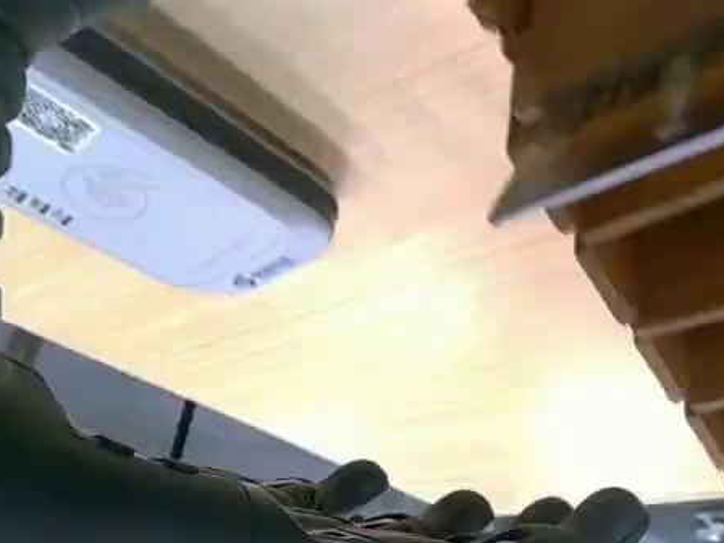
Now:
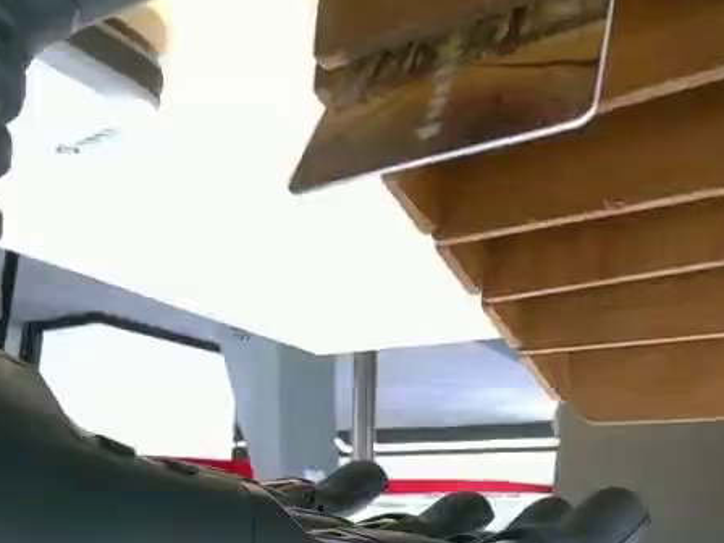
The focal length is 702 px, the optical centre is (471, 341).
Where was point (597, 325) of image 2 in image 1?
out of view
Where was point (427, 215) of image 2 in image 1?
[625, 298]
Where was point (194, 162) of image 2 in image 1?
[360, 301]
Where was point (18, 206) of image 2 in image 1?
[196, 350]
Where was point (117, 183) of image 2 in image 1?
[286, 325]
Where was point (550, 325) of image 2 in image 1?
out of view
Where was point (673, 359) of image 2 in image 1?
out of view
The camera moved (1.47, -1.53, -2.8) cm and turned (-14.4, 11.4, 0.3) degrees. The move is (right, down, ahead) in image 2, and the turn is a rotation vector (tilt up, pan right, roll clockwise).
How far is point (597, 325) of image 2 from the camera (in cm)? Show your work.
Same point in image 1: out of view, so can't triangulate
Depth ≈ 20.4 cm
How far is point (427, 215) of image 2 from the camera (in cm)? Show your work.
Same point in image 1: (625, 298)
Lens distortion: small
Corrected for the turn = (625, 298) rotated by (14.4, -11.4, -0.3) degrees = (485, 116)
Disparity in y = 116 − 215 = -99 px
Pixels from centre = 116 − 341 = -225 px
Depth = (focal length × move down − pixels from centre × move ahead) ÷ disparity = (702 × (-1.53) − (-225) × (-2.8)) ÷ (-99) = (-1074.06 − 630) ÷ (-99) = -1704.06 ÷ (-99) = 17.2 cm
